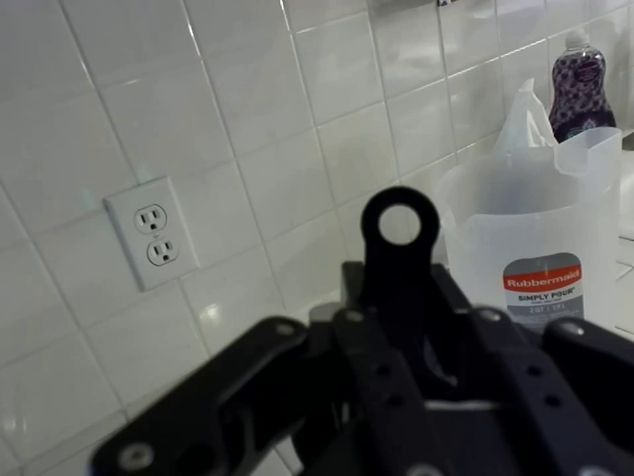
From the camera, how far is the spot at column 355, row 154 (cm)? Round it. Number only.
64

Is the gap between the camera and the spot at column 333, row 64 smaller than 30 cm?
no

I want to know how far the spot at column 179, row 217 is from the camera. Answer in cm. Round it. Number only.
53

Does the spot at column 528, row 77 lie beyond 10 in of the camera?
yes

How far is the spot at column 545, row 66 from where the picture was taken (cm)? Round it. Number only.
80

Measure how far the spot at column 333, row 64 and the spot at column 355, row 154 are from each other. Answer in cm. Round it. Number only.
12

